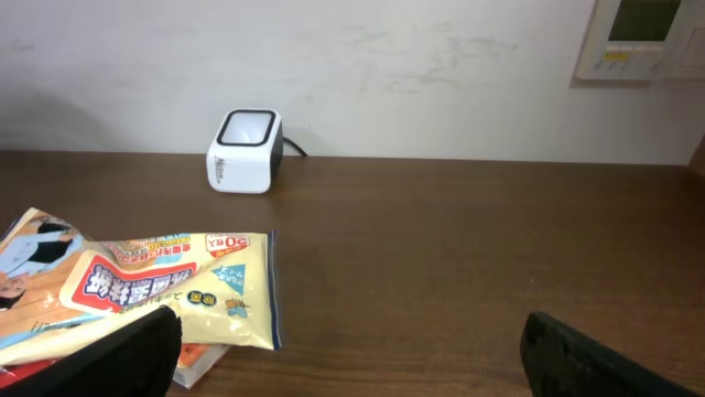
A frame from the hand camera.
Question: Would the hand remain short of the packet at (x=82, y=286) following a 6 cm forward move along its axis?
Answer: yes

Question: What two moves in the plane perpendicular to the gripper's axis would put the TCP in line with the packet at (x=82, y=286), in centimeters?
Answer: 19.0 to the left, 9.0 down

